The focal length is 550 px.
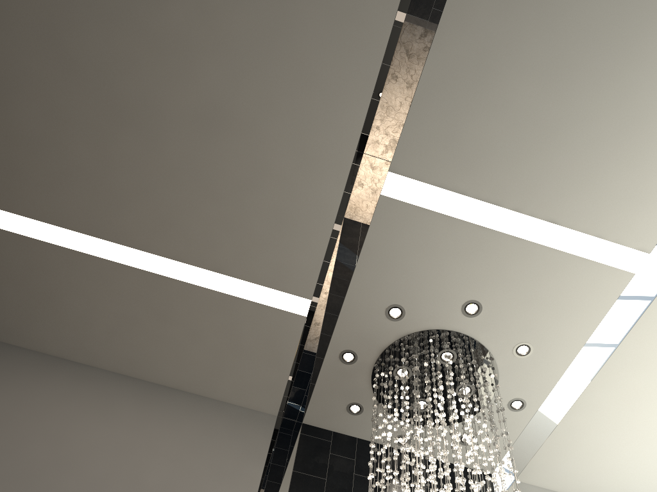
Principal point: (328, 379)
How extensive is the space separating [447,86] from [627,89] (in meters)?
1.27

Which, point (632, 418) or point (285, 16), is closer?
point (285, 16)

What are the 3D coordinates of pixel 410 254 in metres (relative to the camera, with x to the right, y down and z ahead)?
(0.73, -1.11, 4.92)

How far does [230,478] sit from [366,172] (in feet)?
10.3

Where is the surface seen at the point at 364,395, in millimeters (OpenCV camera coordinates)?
(387, 184, 6008)

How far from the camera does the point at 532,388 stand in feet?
18.7

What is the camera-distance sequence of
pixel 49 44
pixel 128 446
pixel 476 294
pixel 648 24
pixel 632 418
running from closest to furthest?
pixel 648 24 → pixel 49 44 → pixel 476 294 → pixel 128 446 → pixel 632 418

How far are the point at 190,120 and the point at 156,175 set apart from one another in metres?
0.58

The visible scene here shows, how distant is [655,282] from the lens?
4849 millimetres

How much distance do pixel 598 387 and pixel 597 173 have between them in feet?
7.33

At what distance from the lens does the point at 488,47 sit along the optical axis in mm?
3878

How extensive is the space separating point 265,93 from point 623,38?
2.54 meters

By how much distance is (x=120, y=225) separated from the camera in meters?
5.03

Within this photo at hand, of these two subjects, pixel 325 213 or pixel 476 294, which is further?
pixel 476 294

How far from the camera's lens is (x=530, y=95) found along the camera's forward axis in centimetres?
404

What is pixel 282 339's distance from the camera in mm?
5646

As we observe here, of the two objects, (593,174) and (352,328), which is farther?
(352,328)

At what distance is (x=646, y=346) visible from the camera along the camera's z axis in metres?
5.26

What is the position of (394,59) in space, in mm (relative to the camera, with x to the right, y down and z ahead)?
(474, -2302, 3988)

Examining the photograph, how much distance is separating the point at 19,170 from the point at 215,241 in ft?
5.77

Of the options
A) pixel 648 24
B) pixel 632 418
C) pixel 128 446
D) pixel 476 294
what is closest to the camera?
pixel 648 24

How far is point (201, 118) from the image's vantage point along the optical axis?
4381mm

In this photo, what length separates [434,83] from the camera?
406 cm
